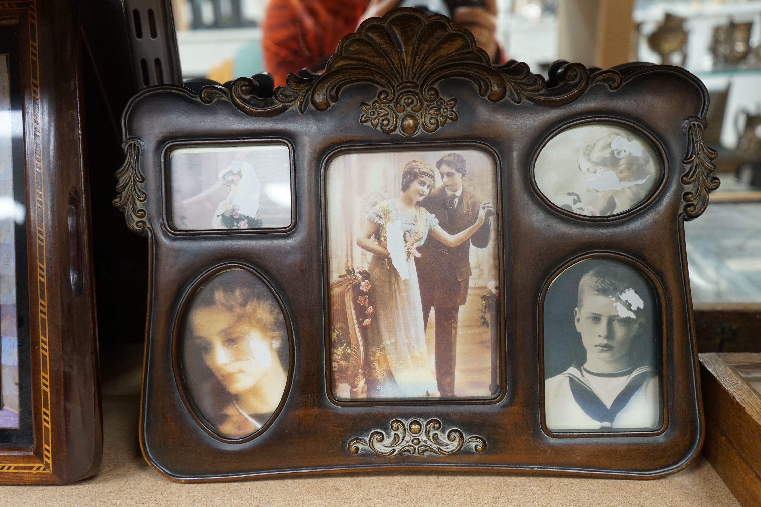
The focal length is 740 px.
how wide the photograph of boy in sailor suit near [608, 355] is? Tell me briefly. Around 2.6 inches, I'd say.
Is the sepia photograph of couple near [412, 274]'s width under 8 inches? yes
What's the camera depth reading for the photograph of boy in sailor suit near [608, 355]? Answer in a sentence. It's 17.6 inches away.
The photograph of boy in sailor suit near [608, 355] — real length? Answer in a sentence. It comes to about 4.0 inches.
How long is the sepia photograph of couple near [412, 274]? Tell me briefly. 5.7 inches, roughly.
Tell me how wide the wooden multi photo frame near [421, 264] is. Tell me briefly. Close to 12.6 inches.
